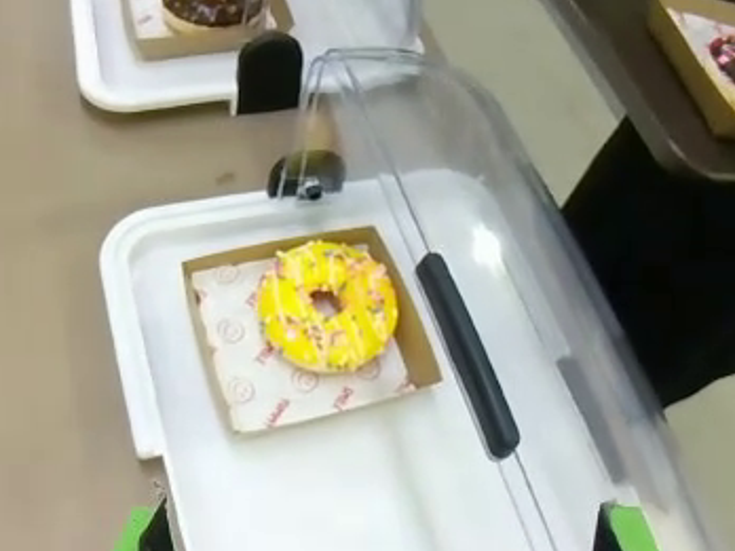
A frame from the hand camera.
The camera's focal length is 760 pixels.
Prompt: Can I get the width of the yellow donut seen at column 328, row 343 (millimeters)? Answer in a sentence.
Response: The breadth of the yellow donut seen at column 328, row 343 is about 92 mm.

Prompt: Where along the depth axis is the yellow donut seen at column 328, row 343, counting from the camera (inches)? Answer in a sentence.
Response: The distance from the camera to the yellow donut seen at column 328, row 343 is 19.3 in.

